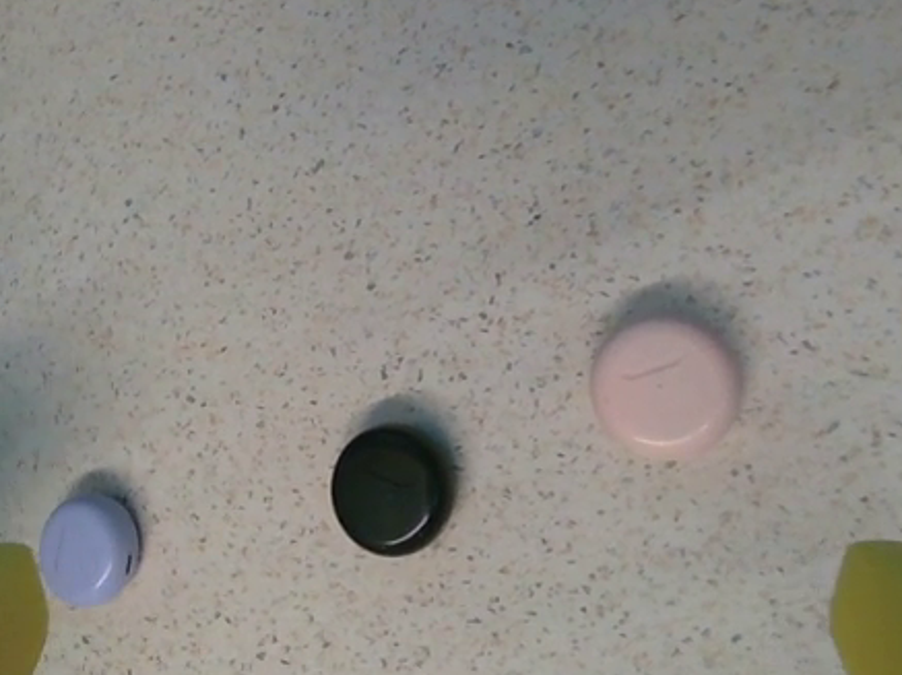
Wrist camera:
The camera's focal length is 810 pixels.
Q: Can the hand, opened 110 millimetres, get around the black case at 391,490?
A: Yes
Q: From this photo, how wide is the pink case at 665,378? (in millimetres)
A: Close to 48 millimetres.
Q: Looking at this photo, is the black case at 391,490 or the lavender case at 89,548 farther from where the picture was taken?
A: The lavender case is the farther one.
